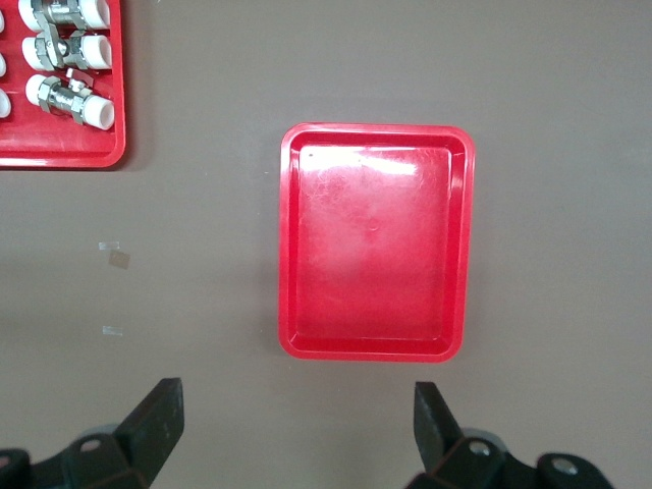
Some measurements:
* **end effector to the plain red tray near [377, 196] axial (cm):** 41.6
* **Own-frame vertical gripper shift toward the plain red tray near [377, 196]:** up
